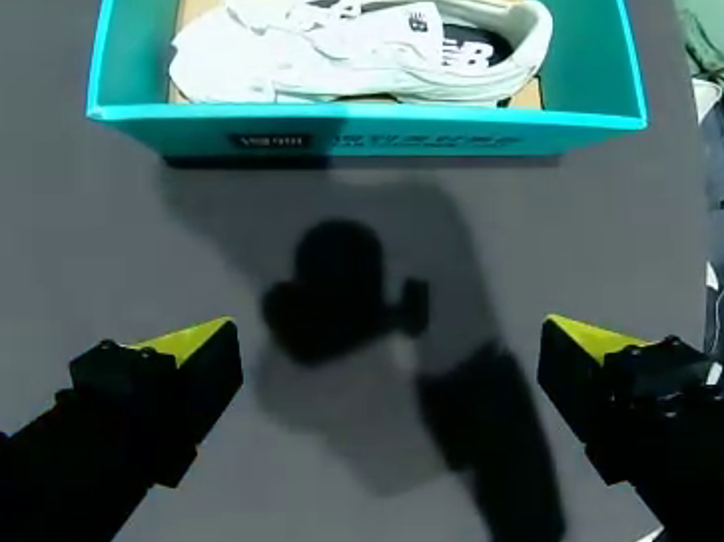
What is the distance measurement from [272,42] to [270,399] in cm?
29.3

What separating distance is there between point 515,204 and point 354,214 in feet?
0.499

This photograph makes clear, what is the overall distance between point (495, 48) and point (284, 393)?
1.145 feet

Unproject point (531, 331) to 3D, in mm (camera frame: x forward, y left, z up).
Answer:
(392, -164, -66)

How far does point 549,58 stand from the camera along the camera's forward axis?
336 mm

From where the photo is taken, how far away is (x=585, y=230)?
0.390 meters

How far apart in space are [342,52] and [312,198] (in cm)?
13.7

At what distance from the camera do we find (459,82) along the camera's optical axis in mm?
260

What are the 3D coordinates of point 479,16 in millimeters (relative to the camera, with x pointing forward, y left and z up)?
(276, -91, 195)

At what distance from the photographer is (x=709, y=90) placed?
73.3cm

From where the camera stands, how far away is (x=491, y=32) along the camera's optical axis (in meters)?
0.298

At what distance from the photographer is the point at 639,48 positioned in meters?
0.380

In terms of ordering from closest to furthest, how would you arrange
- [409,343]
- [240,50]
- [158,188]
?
[240,50] → [158,188] → [409,343]

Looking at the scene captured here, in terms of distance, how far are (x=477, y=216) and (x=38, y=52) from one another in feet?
1.555

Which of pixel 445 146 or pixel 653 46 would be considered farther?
pixel 653 46

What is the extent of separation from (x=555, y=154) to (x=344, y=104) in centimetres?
25.9

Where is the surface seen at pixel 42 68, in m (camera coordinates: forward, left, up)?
(0.300, 0.329, 0.176)

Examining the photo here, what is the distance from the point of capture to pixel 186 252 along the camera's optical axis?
34.2cm

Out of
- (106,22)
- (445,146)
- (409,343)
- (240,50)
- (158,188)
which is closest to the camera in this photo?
(106,22)

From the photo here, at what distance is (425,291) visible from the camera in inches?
14.66

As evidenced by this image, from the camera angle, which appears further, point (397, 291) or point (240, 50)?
point (397, 291)

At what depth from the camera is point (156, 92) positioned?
0.292 meters
